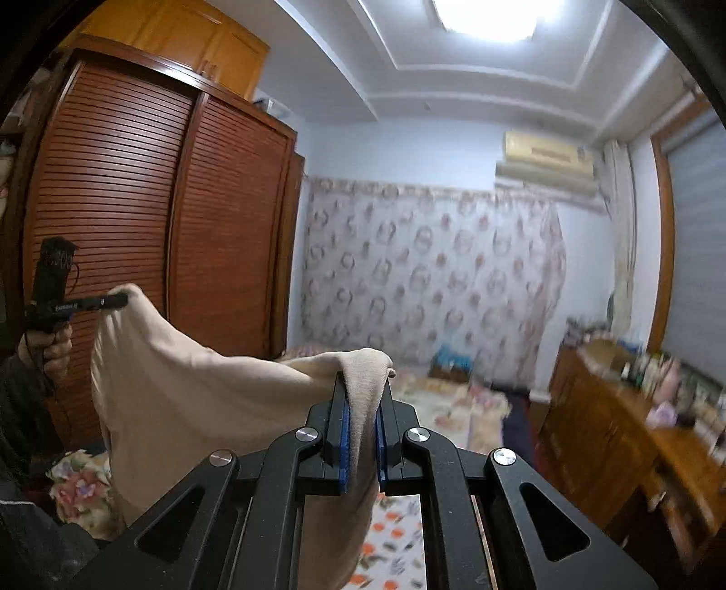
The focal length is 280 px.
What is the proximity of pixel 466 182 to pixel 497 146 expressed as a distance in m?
0.457

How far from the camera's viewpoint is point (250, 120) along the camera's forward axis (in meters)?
1.132

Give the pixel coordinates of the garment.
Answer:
[191, 390]

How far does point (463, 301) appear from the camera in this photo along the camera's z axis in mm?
2175

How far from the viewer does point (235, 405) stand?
125mm

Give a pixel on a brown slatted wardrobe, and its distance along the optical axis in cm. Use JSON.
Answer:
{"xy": [136, 236], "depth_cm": 77.1}

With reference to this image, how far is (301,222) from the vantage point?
2491mm

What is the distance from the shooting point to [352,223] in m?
2.360

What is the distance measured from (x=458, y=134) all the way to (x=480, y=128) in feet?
0.705

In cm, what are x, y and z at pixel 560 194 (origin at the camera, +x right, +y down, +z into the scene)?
(165.6, -98.8, 176.0)

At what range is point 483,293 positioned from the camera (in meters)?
2.106

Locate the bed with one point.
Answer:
[395, 540]

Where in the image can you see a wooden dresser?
[635,436]

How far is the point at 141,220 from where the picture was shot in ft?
2.534

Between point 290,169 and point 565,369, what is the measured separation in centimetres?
221.5

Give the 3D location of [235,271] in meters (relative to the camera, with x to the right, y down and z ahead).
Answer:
(-0.589, -0.229, 1.352)

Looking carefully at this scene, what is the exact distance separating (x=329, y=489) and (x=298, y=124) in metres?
2.975

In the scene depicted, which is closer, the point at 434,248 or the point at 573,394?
the point at 573,394

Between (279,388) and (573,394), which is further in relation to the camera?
(573,394)

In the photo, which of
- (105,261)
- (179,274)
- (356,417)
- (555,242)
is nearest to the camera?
(356,417)

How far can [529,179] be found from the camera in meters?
1.771
